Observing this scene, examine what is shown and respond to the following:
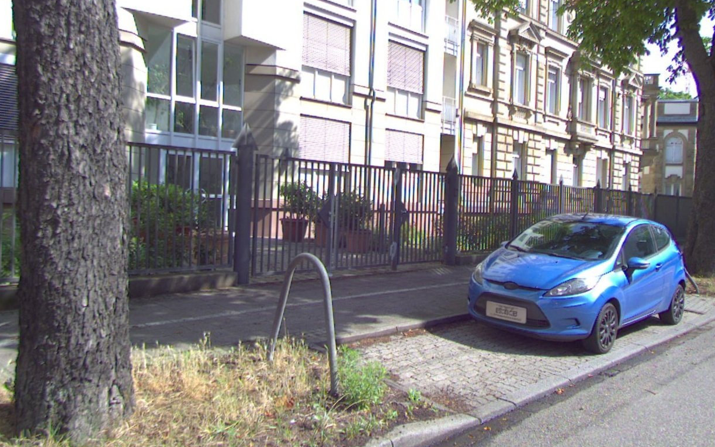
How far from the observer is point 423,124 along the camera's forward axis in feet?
69.0

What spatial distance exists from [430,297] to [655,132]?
109 feet

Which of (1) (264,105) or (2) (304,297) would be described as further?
(1) (264,105)

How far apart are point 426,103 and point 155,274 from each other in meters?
14.2

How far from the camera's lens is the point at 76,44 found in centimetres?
304

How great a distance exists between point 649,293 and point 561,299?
65.5 inches

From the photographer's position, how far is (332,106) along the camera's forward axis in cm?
1782

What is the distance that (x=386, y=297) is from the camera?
827 centimetres

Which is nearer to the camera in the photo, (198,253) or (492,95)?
(198,253)

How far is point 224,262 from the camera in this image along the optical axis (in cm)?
865

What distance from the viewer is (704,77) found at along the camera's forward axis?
11168 millimetres

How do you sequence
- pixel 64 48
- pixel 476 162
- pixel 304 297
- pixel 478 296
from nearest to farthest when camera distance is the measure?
1. pixel 64 48
2. pixel 478 296
3. pixel 304 297
4. pixel 476 162

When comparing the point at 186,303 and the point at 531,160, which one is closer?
the point at 186,303

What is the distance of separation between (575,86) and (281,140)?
61.8ft

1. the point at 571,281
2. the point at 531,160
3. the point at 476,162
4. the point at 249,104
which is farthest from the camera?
the point at 531,160

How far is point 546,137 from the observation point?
27.7 m

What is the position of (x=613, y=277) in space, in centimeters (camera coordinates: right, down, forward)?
(289, 59, 664)

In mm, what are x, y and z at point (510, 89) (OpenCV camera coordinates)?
(6580, -5570, 25060)

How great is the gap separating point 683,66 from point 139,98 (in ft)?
39.1

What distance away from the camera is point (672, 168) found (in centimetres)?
4491

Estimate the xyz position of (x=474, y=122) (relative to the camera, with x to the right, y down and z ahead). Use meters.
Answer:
(4.69, -3.90, 23.41)

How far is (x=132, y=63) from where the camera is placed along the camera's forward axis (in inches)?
128

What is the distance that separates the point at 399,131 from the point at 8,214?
12.4 meters
